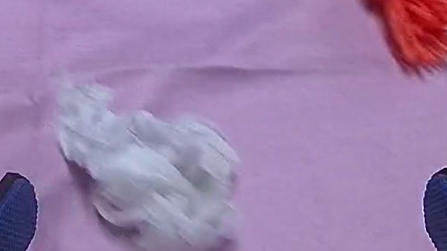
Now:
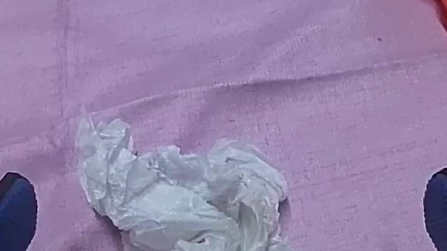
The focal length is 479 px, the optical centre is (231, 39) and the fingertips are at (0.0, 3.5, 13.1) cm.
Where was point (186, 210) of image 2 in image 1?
[155, 170]
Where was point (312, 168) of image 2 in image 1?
[259, 149]
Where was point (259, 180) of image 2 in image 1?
[216, 152]
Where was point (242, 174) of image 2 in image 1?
[202, 145]
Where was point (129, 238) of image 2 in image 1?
[101, 189]
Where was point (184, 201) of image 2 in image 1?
[154, 162]
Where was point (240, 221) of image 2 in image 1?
[197, 185]
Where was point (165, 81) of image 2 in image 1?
[136, 53]
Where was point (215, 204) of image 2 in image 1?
[179, 168]
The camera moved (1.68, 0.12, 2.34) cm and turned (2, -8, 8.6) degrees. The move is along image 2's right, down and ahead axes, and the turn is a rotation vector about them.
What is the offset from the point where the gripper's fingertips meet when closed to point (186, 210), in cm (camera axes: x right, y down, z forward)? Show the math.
Match in image 1: (155, 170)
Lens distortion: small
Without the rotation = (155, 170) rotated by (-2, 8, -8.6) degrees = (243, 192)
Parallax in x = 243 - 186 = 57 px
Pixels from centre = 243 - 231 = 12 px
Depth = (focal length · move right - pixels from centre · move ahead) / parallax = (479 · 1.68 - 12 · 2.34) / 57 = (804.72 - 28.08) / 57 = 776.64 / 57 = 13.6 cm
Right of the camera ≈ -1.3 cm
Down from the camera ≈ 5.1 cm
From the fingertips = (right, down, depth) - fingertips = (-1.3, 5.1, 13.6) - (0.0, 3.5, 13.1) = (-1.3, 1.6, 0.5) cm
Would closing now pinch that exact spot? maybe
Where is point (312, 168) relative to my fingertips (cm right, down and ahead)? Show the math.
Match in image 1: (259, 149)
Lens distortion: small
Without the rotation = (259, 149) rotated by (-2, 8, -8.6) degrees = (345, 158)
Parallax in x = 345 - 312 = 33 px
Pixels from centre = 345 - 231 = 114 px
Depth = (focal length · move right - pixels from centre · move ahead) / parallax = (479 · 1.68 - 114 · 2.34) / 33 = (804.72 - 266.76) / 33 = 537.96 / 33 = 16.3 cm
Right of the camera = (x - centre x) · depth / focal length = (312 - 231) · 16.3 / 479 = 2.8 cm
Down from the camera = (y - centre y) · depth / focal length = (168 - 39) · 16.3 / 479 = 4.4 cm
From the fingertips = (right, down, depth) - fingertips = (2.8, 4.4, 16.3) - (0.0, 3.5, 13.1) = (2.8, 0.9, 3.2) cm
Would closing now pinch that exact spot? no
